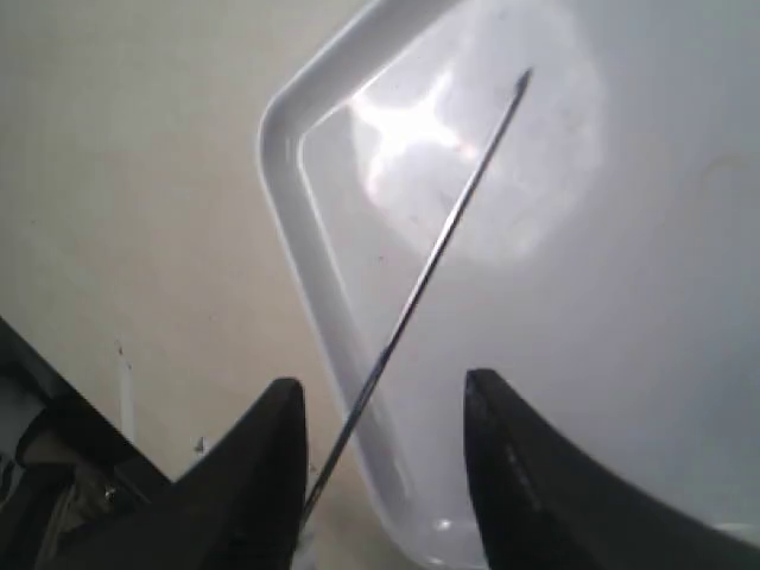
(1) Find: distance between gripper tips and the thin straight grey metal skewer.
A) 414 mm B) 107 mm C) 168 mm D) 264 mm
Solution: B
